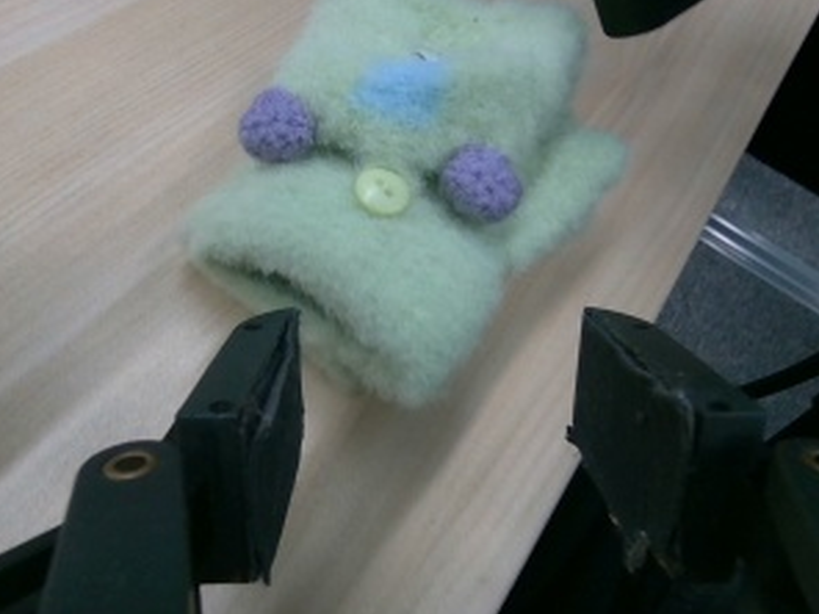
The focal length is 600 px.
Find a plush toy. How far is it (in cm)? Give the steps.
Position in the image: (430, 172)
Edge pixels: (281, 67), (537, 256)
Apparent span = √((537 - 281)² + (256 - 67)²) = 318 px
Physical span ≈ 7.3 cm
Distance = focal length · physical span / apparent span = 600 · 7.3 / 318 = 13.8 cm
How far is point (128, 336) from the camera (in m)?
0.139
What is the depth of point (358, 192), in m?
0.124
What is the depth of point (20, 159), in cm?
15.7
